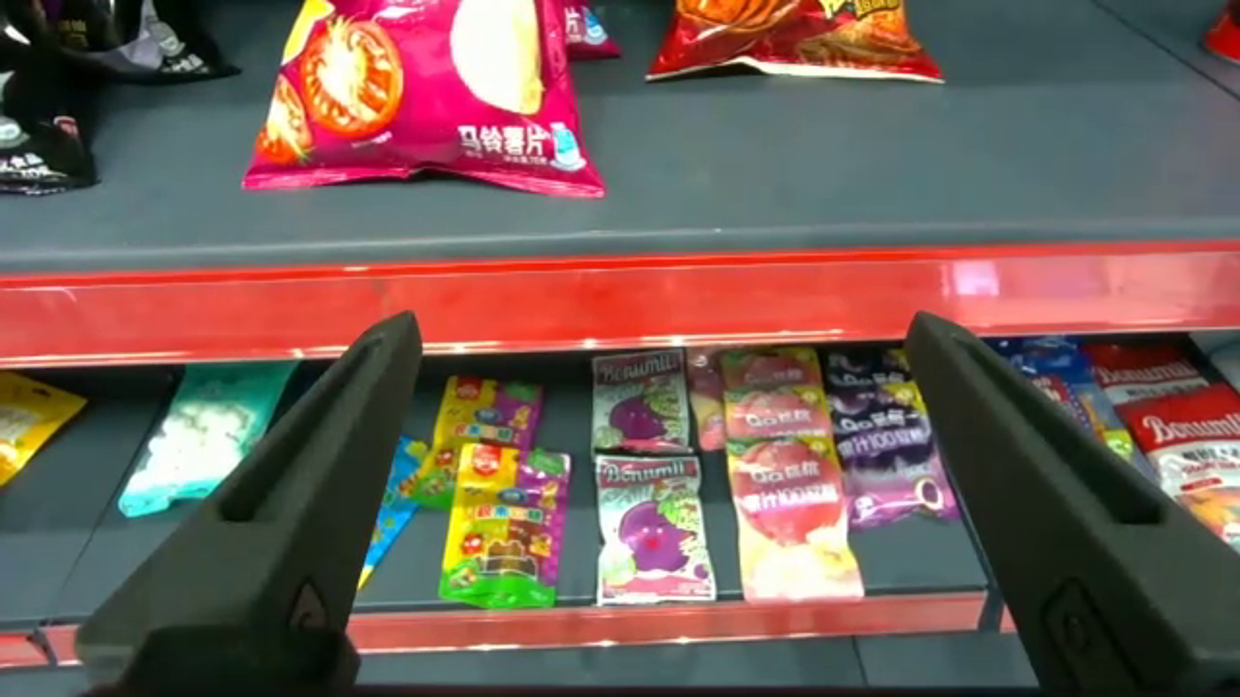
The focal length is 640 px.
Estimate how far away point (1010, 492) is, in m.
0.092
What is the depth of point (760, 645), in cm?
62.2
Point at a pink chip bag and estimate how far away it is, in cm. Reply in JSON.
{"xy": [423, 84], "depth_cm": 26.2}
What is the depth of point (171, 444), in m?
0.611
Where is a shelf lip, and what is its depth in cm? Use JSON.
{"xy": [570, 303], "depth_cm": 26.5}
